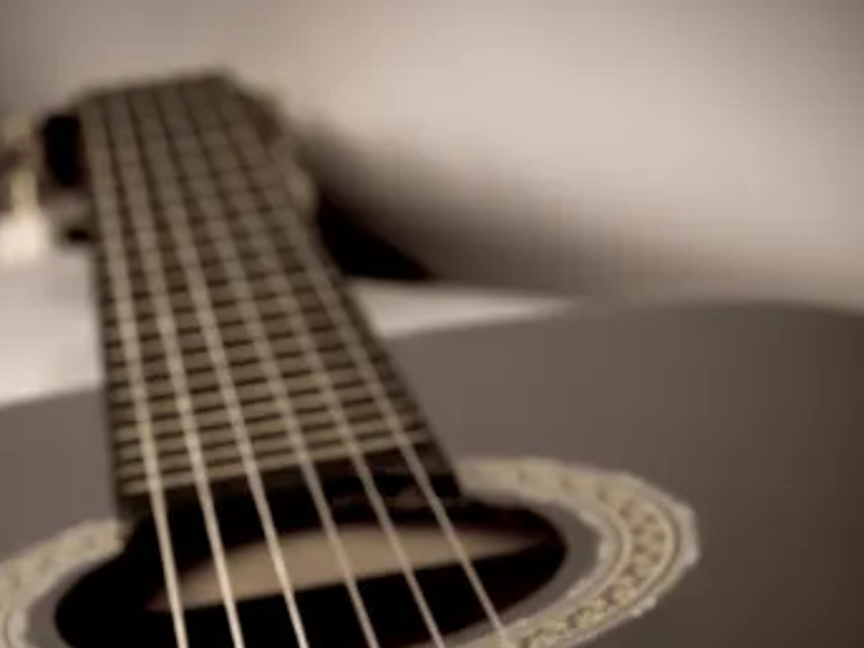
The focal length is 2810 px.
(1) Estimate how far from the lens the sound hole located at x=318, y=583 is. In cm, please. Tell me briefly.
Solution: That's 50.7 centimetres.
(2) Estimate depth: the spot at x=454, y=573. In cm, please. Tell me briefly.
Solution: It's 51.0 centimetres away.
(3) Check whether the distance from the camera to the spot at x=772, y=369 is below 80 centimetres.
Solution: Yes
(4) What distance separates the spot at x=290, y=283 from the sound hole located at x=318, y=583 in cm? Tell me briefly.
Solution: Just about 14.1 centimetres.
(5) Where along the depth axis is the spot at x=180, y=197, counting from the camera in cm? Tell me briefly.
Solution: Close to 68.5 centimetres.
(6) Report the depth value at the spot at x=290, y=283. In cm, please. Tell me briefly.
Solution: Somewhere near 63.0 centimetres.
